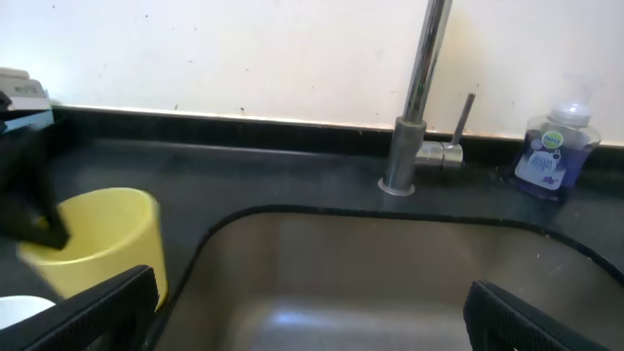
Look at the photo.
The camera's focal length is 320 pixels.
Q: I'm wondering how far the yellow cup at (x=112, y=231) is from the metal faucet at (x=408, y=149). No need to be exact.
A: about 32 cm
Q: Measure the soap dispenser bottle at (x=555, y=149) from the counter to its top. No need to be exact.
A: about 10 cm
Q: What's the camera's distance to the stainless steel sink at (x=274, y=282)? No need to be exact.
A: about 41 cm
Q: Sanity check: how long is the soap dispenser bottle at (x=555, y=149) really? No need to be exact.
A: about 13 cm
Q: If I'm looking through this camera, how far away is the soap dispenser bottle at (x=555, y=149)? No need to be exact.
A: about 42 cm
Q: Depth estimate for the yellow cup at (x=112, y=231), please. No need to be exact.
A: about 24 cm
